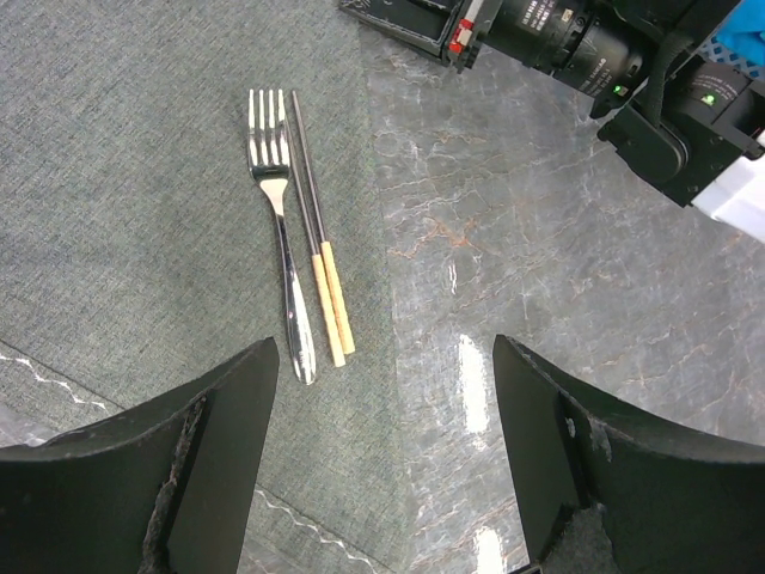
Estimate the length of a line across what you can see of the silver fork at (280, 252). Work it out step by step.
Physical size ≈ 19.0 cm
Edges: (261, 90), (295, 372)
Apparent size = √((295 − 261)² + (372 − 90)²) = 284 px
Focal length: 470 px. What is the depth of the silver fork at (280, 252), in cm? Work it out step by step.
Distance = focal length × physical size / apparent size = 470 × 19.0 / 284 = 31.4 cm
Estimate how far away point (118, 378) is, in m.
0.277
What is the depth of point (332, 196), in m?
0.332
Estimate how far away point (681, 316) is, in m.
0.514
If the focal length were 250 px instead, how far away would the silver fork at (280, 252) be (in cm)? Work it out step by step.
Distance = focal length × physical size / apparent size = 250 × 19.0 / 284 = 16.7 cm
